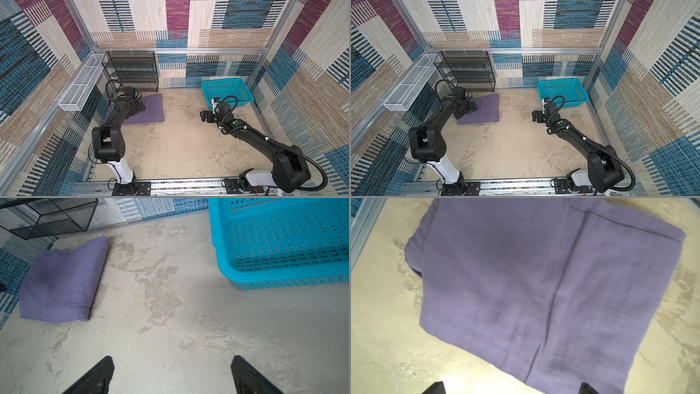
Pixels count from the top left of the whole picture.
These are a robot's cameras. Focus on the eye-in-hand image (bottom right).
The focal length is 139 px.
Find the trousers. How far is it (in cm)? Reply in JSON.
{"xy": [535, 288], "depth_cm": 18.8}
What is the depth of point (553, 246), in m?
0.193
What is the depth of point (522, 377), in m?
0.190
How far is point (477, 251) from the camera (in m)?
0.180
